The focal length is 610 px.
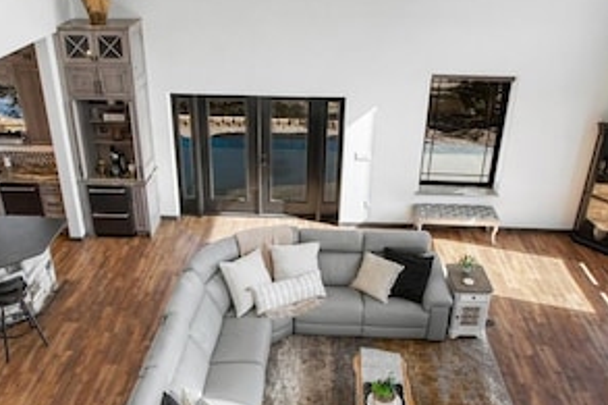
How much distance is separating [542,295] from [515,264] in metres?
0.71

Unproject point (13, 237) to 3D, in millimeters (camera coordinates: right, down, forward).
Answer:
(-3001, 383, 6276)

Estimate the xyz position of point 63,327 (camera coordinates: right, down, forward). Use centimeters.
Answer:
(-252, 132, 629)

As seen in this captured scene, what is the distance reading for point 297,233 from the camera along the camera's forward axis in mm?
6402

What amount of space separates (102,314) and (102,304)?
0.20m

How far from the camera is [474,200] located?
8.27 metres

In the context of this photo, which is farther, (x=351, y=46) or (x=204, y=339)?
(x=351, y=46)

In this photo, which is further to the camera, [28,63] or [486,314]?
[28,63]

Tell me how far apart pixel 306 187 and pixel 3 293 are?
4.15m

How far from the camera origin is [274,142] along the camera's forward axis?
824 cm

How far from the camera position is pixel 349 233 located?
6.46 metres

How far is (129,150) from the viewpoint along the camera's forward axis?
7.97m

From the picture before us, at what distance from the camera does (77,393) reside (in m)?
5.40

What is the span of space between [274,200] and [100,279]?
263cm

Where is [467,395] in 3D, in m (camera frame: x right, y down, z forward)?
(1.49, 1.77, 5.41)

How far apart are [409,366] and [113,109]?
4.84 metres

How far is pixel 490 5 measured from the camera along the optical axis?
730 cm

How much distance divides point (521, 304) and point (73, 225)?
5.65 meters

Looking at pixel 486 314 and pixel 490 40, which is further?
pixel 490 40

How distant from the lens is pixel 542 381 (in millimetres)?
5625

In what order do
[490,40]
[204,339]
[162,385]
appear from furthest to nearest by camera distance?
[490,40], [204,339], [162,385]

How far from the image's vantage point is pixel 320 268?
20.9ft

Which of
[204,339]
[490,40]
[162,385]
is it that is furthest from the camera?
[490,40]
